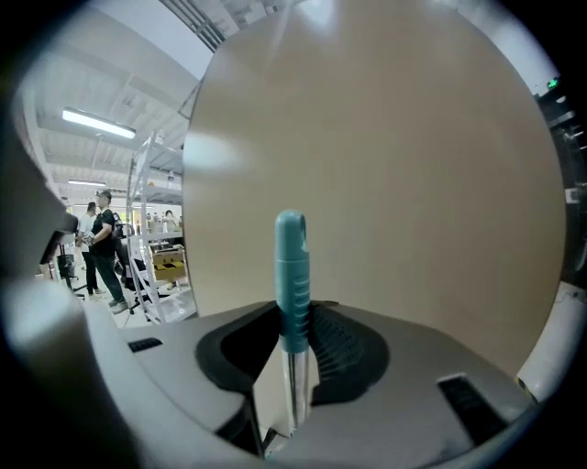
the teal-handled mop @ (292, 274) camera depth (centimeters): 8
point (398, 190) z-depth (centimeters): 13
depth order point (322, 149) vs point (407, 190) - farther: point (322, 149)
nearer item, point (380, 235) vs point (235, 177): point (380, 235)
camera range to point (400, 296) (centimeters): 13
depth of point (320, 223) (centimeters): 16
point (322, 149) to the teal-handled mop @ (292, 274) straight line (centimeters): 15
